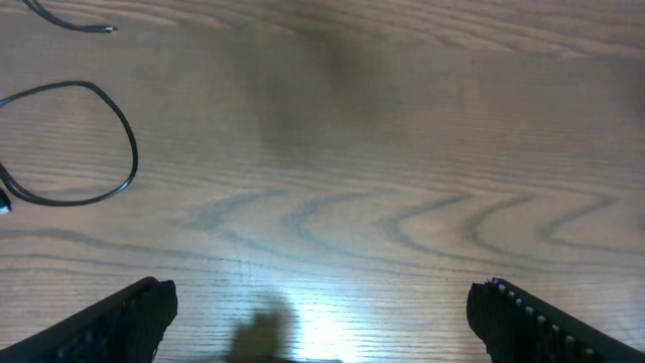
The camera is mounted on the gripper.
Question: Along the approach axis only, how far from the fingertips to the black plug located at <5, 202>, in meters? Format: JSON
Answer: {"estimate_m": 0.216}

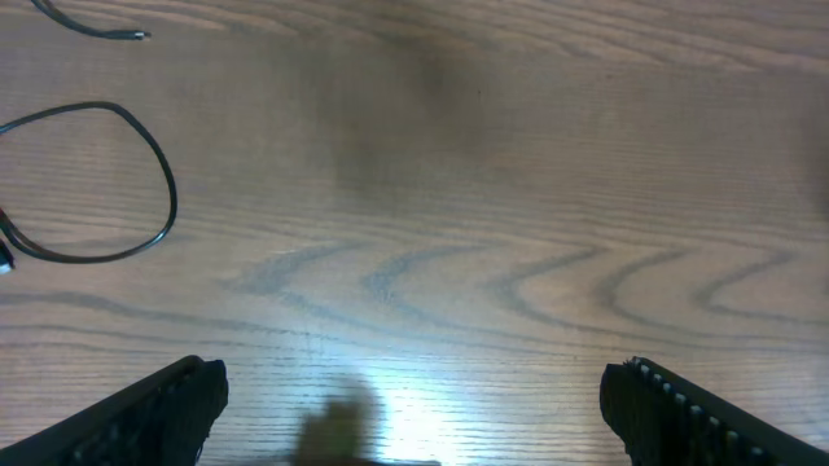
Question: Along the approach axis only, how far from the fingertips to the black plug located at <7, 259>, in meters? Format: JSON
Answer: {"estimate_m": 0.215}

